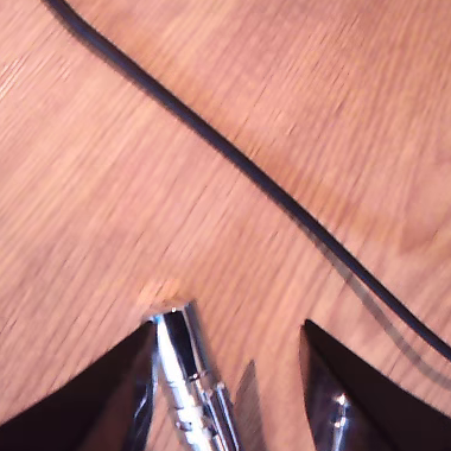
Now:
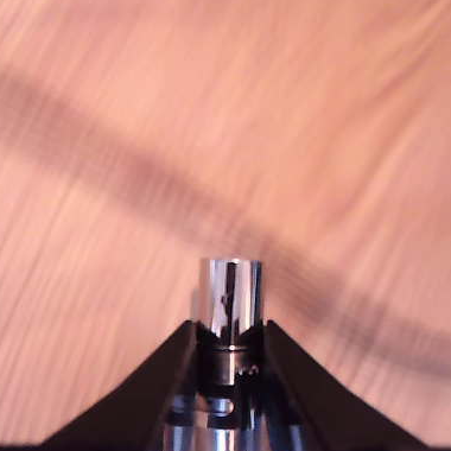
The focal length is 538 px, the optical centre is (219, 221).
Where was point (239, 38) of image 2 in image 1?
[366, 77]
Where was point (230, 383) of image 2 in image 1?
moved
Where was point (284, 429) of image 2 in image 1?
on the gripper
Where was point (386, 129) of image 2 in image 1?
out of view
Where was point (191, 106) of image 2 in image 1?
[316, 129]
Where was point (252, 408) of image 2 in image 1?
moved
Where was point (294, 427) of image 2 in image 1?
on the gripper
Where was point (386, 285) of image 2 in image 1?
[440, 314]
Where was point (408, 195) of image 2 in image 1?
out of view
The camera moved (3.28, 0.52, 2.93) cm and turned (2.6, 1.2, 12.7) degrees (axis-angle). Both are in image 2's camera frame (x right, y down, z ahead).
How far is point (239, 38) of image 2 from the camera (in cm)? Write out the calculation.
Same point in image 1: (366, 77)
Lens distortion: small
Corrected for the turn = (366, 77) rotated by (-2.6, -1.2, -12.7) degrees = (320, 76)
Disparity in x = 320 - 239 = 81 px
Pixels from centre = 320 - 219 = 101 px
Depth = (focal length * move right - pixels from centre * move ahead) / disparity = (538 * 3.28 - 101 * 2.93) / 81 = (1764.64 - 295.93) / 81 = 1468.71 / 81 = 18.1 cm
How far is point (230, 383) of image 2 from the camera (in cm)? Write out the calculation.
Same point in image 1: it moved, so can't triangulate
Depth by eye ≈ 11.8 cm
